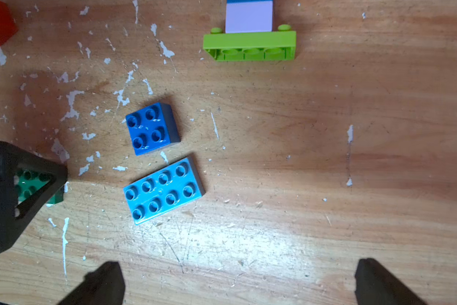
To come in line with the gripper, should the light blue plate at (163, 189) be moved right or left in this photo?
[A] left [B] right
B
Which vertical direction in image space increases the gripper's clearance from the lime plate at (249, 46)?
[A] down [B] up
A
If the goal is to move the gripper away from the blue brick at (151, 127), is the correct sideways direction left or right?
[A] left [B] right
B
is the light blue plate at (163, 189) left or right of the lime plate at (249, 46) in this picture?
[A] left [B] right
A
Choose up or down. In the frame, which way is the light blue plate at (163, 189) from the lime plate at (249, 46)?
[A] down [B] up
A
